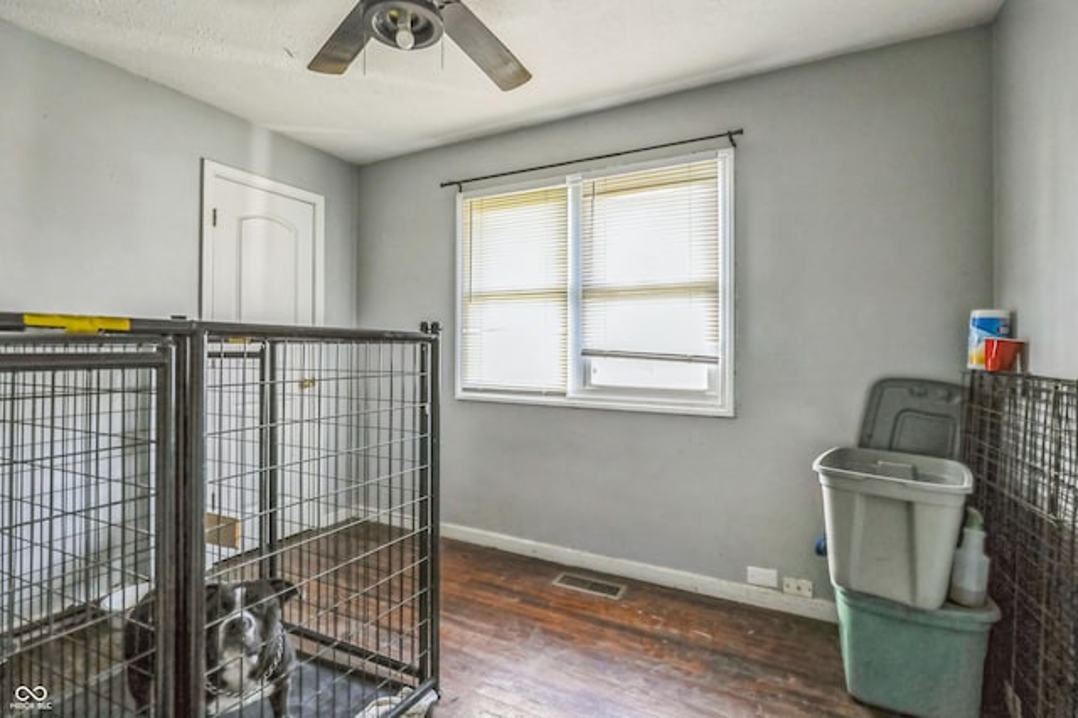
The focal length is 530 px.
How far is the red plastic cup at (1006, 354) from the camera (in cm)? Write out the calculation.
Endpoints: (983, 354), (1022, 354)
Physical size: about 13.6 cm
Size in pixels = 1022 - 983 = 39 px
Distance from the camera = focal length * physical size / size in pixels = 530 * 13.6 / 39 = 184.8 cm
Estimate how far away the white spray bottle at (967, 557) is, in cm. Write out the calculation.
Endpoints: (976, 508), (967, 607)
Physical size: about 32.1 cm
Size in pixels = sqrt((976 - 967)^2 + (607 - 508)^2) = 99 px
Distance from the camera = focal length * physical size / size in pixels = 530 * 32.1 / 99 = 171.8 cm
